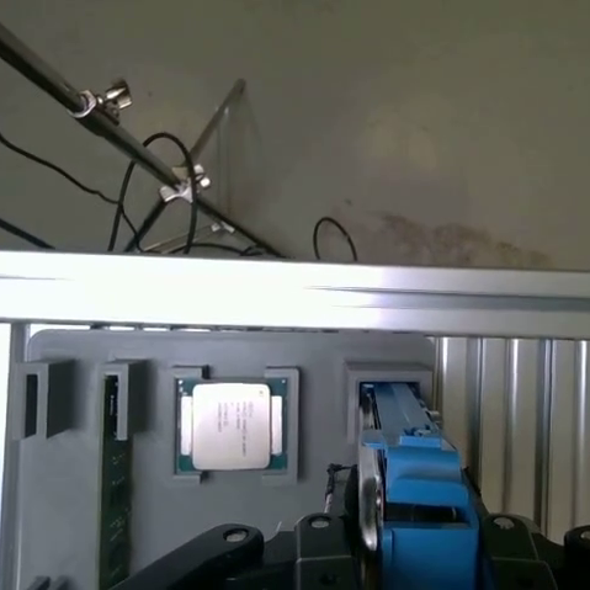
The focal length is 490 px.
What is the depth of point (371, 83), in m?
1.12
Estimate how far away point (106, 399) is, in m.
0.22
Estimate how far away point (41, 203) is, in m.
1.05
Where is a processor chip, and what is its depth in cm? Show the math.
Position in the image: (230, 432)
Edges: (230, 383), (230, 469)
Span in the image = 469 - 383 = 86 px
Real span ≈ 4.2 cm
Distance = focal length × real span / span in the image = 490 × 4.2 / 86 = 23.9 cm
